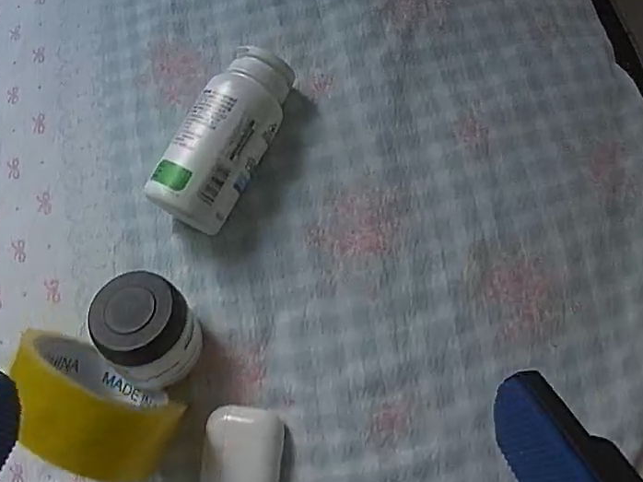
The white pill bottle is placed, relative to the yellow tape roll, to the right in this shot.
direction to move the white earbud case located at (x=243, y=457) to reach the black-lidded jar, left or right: left
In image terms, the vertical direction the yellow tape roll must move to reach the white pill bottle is up.
